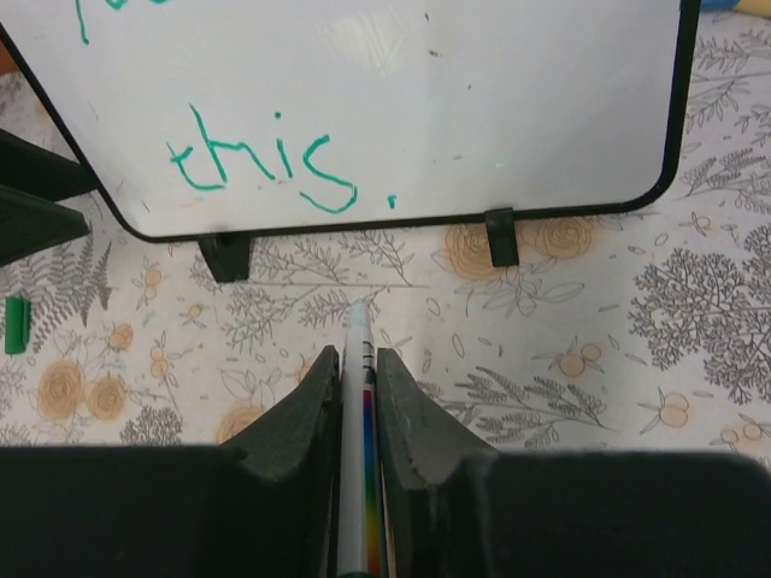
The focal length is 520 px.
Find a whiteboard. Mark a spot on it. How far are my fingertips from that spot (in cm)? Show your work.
Where the fingertips would meet: at (361, 359), depth ~ 14.9 cm
Whiteboard: at (262, 114), depth ~ 24.2 cm
Forward = object depth - fingertip depth = 24.2 - 14.9 = 9.3 cm
Right of the fingertips ~ -4.7 cm
Down from the fingertips ~ -10.2 cm
Straight-line distance = sqrt(forward**2 + right**2 + down**2) = sqrt(9.3**2 + (-4.7)**2 + (-10.2)**2) = 14.6 cm
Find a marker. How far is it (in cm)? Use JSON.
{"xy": [360, 523], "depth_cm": 8.9}
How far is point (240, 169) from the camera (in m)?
0.267
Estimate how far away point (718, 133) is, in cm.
25.3
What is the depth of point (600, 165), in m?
0.218
